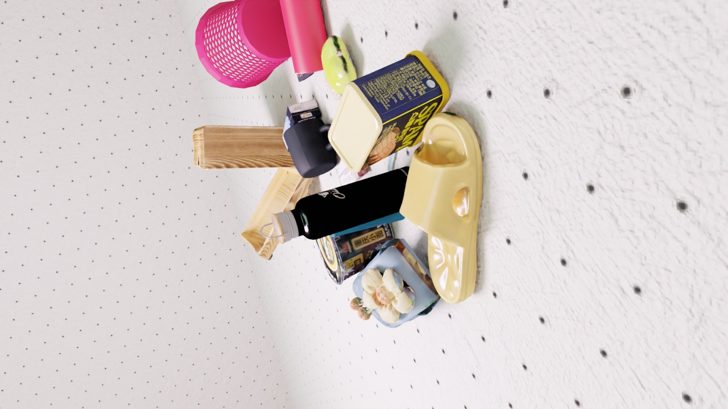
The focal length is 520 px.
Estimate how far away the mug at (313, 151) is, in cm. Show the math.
Edge pixels: (300, 121), (321, 174)
Actual span across the line of sight ≈ 11.2 cm
Span in pixels = √((321 − 300)² + (174 − 121)²) = 57 px
Depth = focal length × actual span ÷ span in pixels = 520 × 11.2 ÷ 57 = 102.2 cm
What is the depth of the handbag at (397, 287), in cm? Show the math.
Edge pixels: (410, 247), (360, 306)
Actual span across the line of sight ≈ 12.1 cm
Span in pixels = √((410 − 360)² + (306 − 247)²) = 77 px
Depth = focal length × actual span ÷ span in pixels = 520 × 12.1 ÷ 77 = 81.7 cm
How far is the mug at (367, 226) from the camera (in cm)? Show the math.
Edge pixels: (330, 235), (403, 216)
Actual span across the line of sight ≈ 11.8 cm
Span in pixels = √((403 − 330)² + (235 − 216)²) = 75 px
Depth = focal length × actual span ÷ span in pixels = 520 × 11.8 ÷ 75 = 81.8 cm
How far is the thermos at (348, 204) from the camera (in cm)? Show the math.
Edge pixels: (273, 232), (404, 193)
Actual span across the line of sight ≈ 19.1 cm
Span in pixels = √((404 − 273)² + (232 − 193)²) = 137 px
Depth = focal length × actual span ÷ span in pixels = 520 × 19.1 ÷ 137 = 72.5 cm
